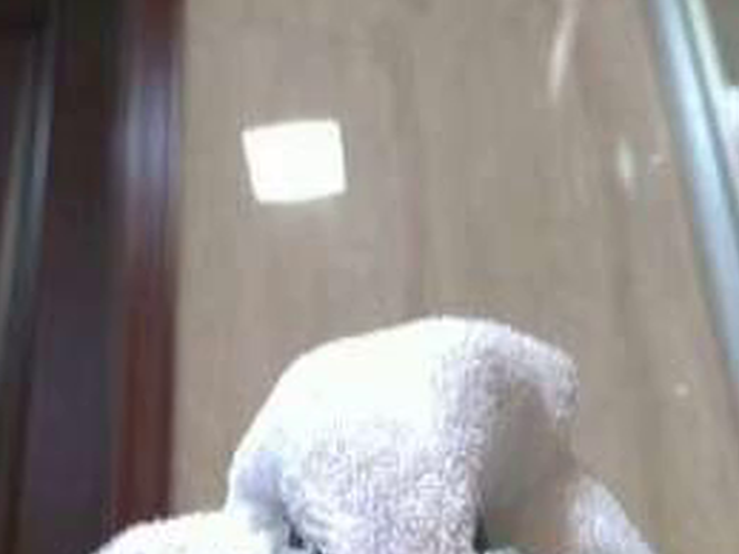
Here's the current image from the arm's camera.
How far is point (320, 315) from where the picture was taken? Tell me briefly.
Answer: Around 84.3 cm.
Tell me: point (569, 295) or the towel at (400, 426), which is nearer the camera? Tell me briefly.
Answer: The towel at (400, 426), by the look of it.
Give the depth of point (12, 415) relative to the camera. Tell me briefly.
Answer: 91.5 cm or so.
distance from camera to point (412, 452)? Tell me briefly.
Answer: Point (412, 452) sits about 18.9 cm away.
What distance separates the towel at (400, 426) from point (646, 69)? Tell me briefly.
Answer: Straight line: 82.0 cm.
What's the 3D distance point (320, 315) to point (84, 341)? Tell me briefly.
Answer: About 27.3 cm, straight-line.
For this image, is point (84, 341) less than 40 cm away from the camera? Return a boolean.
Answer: false
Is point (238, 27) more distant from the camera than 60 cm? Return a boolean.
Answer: true
